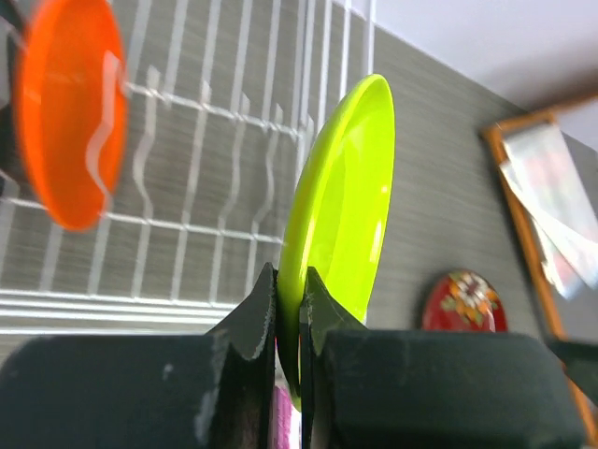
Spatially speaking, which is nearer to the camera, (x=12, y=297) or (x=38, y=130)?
(x=38, y=130)

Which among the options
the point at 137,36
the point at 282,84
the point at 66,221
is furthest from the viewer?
the point at 282,84

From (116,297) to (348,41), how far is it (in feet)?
1.255

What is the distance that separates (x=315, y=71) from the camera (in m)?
0.417

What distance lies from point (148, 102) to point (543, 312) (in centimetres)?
60.6

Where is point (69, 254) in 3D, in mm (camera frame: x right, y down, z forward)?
(-179, 22, 282)

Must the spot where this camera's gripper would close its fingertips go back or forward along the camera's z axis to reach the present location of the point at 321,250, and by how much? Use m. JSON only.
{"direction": "forward", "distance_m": 0.047}

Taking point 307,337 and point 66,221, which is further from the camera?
point 66,221

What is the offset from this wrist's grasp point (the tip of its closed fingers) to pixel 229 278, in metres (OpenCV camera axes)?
(-0.062, 0.029, 0.189)

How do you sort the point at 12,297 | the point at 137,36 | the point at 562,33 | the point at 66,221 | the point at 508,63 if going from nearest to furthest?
1. the point at 66,221
2. the point at 12,297
3. the point at 137,36
4. the point at 562,33
5. the point at 508,63

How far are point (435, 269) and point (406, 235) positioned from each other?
2.43 inches

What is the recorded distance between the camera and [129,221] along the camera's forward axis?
0.305m

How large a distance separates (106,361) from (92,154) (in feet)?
0.863

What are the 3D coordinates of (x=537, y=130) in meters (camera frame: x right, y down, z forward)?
(0.360, -0.145, 0.549)

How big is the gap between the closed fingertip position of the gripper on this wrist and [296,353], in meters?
0.047

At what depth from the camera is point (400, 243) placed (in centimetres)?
44.0

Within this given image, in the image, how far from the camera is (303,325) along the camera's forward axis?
0.087 m

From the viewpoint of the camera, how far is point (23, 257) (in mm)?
268

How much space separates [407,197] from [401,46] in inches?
8.16

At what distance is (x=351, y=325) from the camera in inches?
3.32

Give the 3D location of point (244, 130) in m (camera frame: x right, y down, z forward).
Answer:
(-0.055, -0.096, 0.366)

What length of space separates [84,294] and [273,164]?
8.06 inches

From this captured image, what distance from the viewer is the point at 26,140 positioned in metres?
0.171

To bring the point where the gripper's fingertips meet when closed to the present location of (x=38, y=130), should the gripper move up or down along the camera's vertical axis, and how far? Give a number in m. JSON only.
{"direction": "up", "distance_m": 0.064}

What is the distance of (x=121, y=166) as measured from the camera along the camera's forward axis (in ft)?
1.012

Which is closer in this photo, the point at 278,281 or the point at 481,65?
the point at 278,281

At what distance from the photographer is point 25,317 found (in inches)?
10.39
